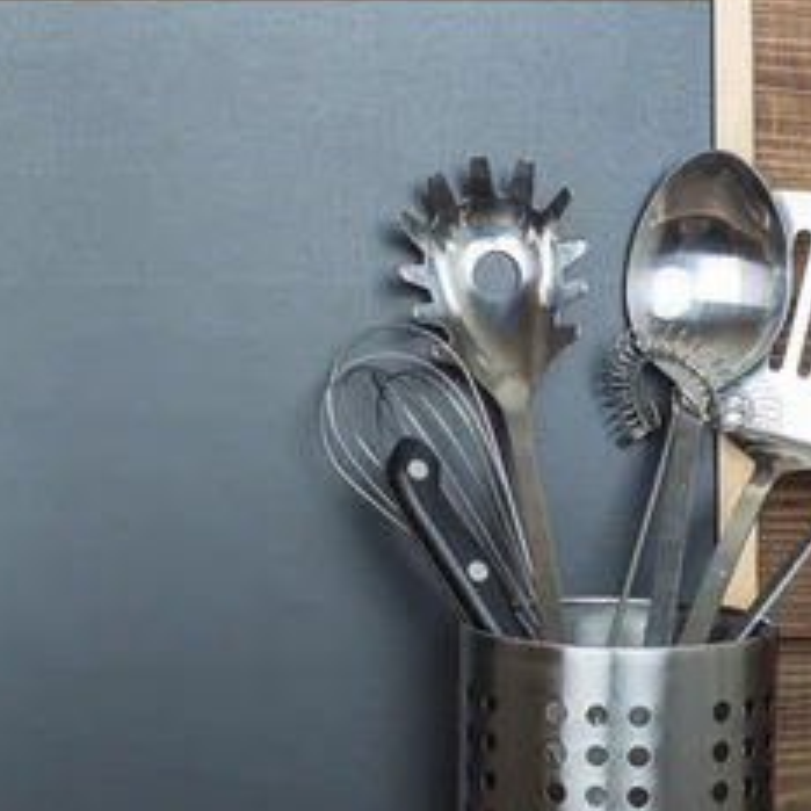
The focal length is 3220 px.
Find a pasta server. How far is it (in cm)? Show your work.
Position in the image: (502, 321)
Endpoints: (475, 158), (555, 638)
Apparent size = sqrt((555 - 475)^2 + (638 - 158)^2) = 487 px
True size ≈ 19.3 cm
Depth = focal length * true size / apparent size = 3220 * 19.3 / 487 = 127.6 cm
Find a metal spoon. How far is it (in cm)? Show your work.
Position in the image: (701, 321)
Endpoints: (656, 638), (725, 154)
Apparent size = sqrt((725 - 656)^2 + (638 - 154)^2) = 489 px
True size ≈ 19.3 cm
Depth = focal length * true size / apparent size = 3220 * 19.3 / 489 = 127.1 cm
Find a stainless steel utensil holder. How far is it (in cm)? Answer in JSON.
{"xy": [617, 805], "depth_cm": 120.8}
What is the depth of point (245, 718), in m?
1.302
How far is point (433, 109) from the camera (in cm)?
130.7
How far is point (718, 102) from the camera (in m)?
1.307
